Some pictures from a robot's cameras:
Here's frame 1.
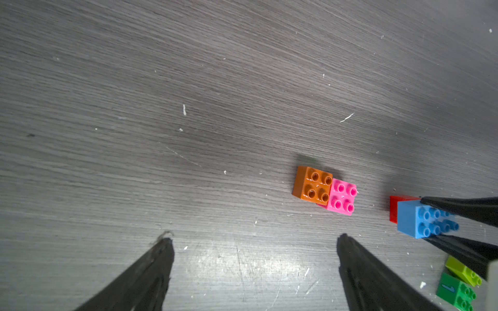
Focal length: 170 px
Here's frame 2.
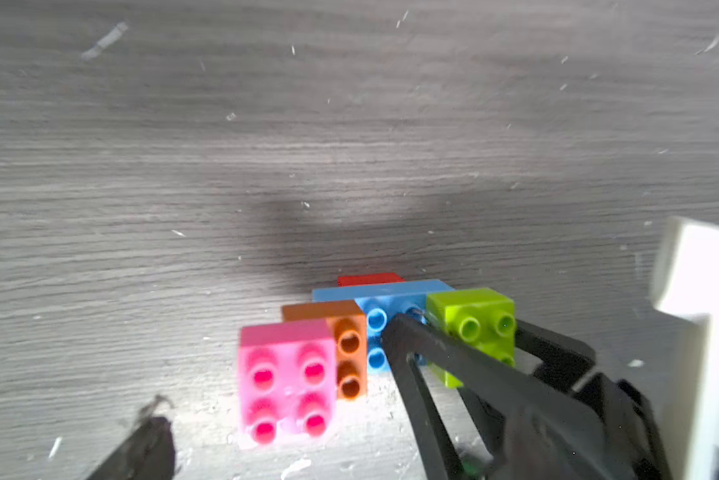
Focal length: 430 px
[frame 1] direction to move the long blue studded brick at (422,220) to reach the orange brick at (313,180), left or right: left
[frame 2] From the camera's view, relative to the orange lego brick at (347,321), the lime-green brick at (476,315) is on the right.
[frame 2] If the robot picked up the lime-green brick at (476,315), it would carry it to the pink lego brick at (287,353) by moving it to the left in the frame.
